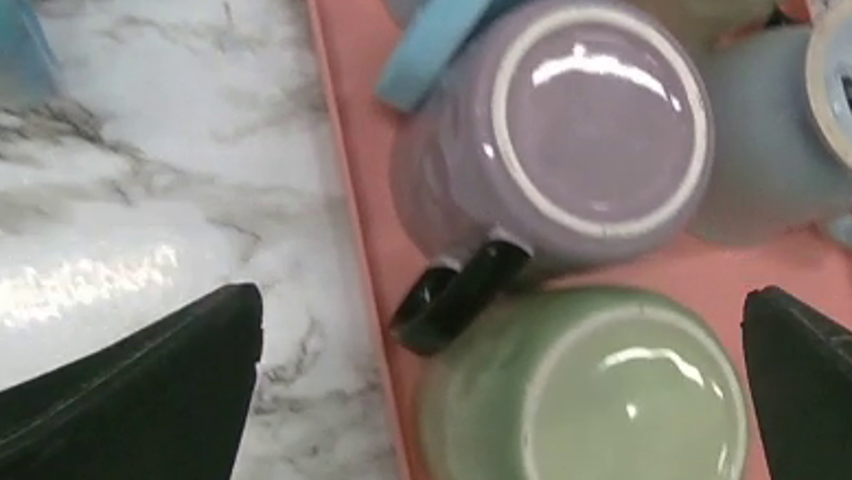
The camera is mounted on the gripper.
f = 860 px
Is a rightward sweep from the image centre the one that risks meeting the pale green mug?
Yes.
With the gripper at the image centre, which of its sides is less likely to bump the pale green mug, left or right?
Left.
